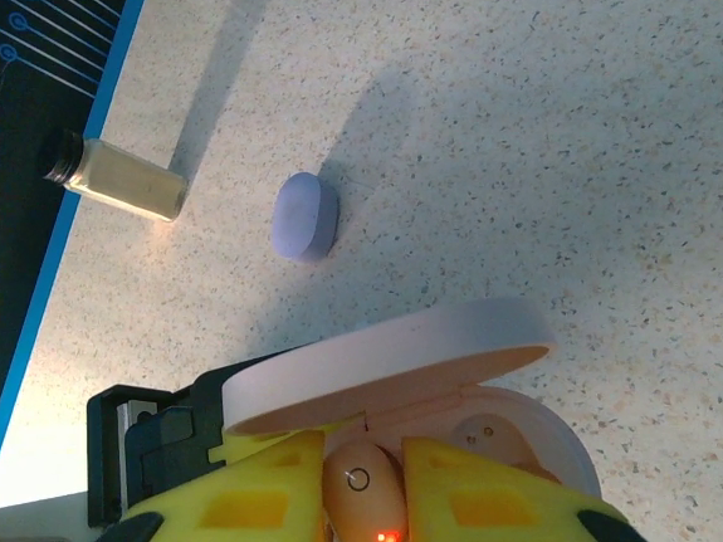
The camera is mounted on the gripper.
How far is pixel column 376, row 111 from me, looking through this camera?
33.6 centimetres
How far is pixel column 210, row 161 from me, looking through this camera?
43.0 centimetres
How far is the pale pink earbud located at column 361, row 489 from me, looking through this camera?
8.4 centimetres
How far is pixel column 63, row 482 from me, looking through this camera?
44.7 centimetres
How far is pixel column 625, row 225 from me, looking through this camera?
23.3 centimetres
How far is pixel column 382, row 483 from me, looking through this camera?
8.5 centimetres
